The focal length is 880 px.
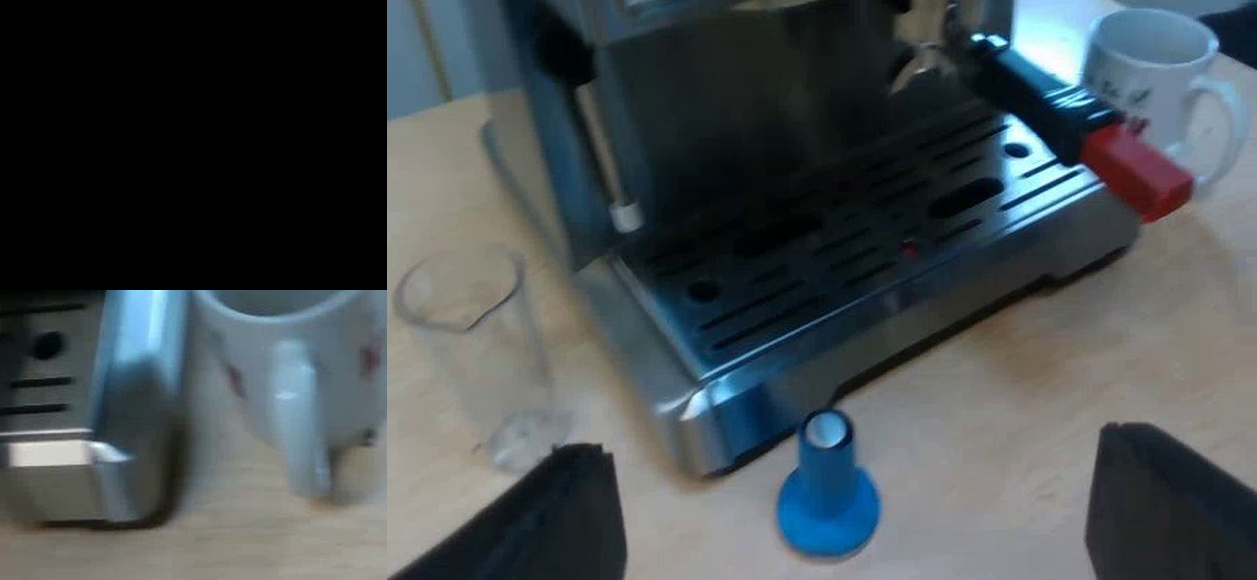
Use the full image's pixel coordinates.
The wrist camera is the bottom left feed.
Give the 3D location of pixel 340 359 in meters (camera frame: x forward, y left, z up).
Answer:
(0.384, -0.063, 0.032)

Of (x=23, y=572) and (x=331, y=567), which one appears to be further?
(x=23, y=572)

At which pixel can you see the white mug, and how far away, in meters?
[289,300], 0.445 meters

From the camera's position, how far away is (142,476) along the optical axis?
0.404 metres

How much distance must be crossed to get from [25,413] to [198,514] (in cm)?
9.6

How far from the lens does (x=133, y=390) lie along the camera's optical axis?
16.30 inches

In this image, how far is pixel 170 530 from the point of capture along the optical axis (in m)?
0.428

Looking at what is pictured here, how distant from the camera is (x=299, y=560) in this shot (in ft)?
1.321

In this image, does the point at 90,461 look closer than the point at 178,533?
Yes

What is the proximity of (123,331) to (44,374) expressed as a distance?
0.144ft

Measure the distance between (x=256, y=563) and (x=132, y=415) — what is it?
8.9 centimetres

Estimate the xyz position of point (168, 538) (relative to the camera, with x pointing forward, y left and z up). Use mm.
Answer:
(425, 12, -50)

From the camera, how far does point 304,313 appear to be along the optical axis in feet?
1.192

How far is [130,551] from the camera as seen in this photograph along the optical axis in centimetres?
42.6

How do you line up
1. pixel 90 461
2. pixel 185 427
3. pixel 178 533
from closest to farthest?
pixel 90 461, pixel 178 533, pixel 185 427

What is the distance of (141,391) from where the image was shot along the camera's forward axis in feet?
1.359

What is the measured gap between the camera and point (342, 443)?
0.433 meters
